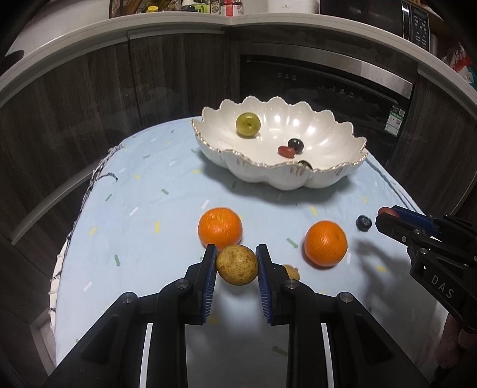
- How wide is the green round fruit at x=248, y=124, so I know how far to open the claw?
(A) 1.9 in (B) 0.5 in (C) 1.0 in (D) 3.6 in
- (A)
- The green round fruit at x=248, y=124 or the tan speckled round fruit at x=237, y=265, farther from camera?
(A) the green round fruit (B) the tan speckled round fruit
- (A)
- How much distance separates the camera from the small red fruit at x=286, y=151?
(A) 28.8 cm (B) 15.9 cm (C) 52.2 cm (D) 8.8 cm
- (A)
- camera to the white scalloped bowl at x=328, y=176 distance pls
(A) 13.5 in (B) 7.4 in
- (B)
